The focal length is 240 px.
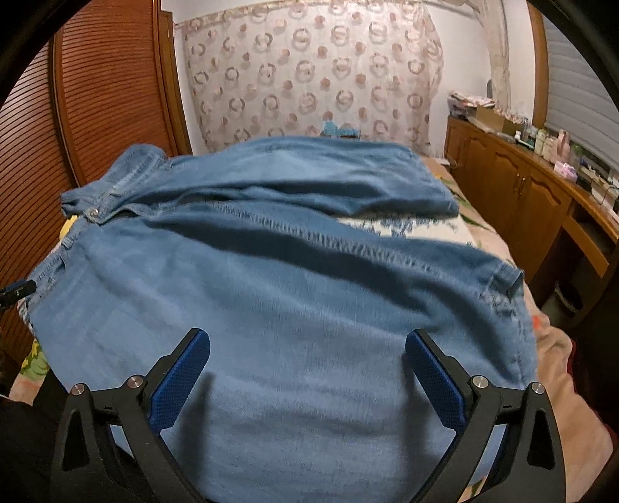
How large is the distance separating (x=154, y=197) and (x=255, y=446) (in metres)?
0.32

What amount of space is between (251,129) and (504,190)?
2.04 meters

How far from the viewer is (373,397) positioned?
0.11 meters

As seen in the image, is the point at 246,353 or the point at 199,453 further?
the point at 246,353

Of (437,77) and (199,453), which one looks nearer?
(199,453)

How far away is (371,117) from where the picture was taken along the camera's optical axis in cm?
170.4

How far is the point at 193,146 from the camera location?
6.418 ft

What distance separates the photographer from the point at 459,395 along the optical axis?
0.06 m

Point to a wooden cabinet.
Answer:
[514,190]

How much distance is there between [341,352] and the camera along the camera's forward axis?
13.4cm

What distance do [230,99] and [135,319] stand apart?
86.46 inches

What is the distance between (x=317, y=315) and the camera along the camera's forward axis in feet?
0.49

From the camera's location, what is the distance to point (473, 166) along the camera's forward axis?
1359 mm

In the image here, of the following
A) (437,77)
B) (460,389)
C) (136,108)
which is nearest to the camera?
(460,389)

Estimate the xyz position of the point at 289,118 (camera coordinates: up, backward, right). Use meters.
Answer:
(1.250, -1.799, -0.147)

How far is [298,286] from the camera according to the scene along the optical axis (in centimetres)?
17.0

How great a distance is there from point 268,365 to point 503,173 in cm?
162.6

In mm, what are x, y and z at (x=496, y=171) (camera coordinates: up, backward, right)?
(587, -1092, 1206)
